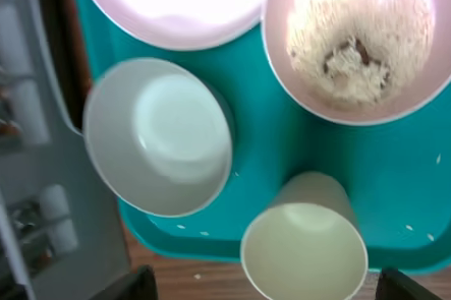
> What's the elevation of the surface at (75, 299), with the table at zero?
2.6 inches
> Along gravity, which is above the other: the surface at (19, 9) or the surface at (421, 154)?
the surface at (19, 9)
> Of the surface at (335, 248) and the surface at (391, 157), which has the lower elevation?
the surface at (391, 157)
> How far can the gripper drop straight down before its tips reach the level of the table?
7.1 inches
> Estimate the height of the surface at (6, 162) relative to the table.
3.3 inches
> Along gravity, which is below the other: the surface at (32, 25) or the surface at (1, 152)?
the surface at (32, 25)
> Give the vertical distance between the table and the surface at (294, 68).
0.9 inches
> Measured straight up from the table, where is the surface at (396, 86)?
0.9 inches
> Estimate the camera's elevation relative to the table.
10.1 inches
